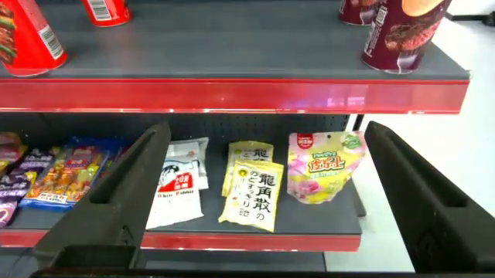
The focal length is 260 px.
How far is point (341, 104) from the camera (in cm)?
30.5
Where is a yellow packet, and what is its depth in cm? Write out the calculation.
Pixel: (251, 185)
Edges: (230, 188), (277, 197)
Apparent size = sqrt((277 - 230)**2 + (197 - 188)**2) = 48 px
Actual size ~ 12.1 cm
Distance = focal length * actual size / apparent size = 260 * 12.1 / 48 = 65.5 cm
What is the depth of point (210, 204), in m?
0.646
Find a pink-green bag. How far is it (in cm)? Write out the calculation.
Pixel: (321, 167)
Edges: (288, 167), (356, 167)
Apparent size = 356 - 288 = 68 px
Actual size ~ 15.8 cm
Distance = focal length * actual size / apparent size = 260 * 15.8 / 68 = 60.4 cm
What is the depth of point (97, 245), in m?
0.065
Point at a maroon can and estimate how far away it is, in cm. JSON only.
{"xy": [402, 31], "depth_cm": 26.7}
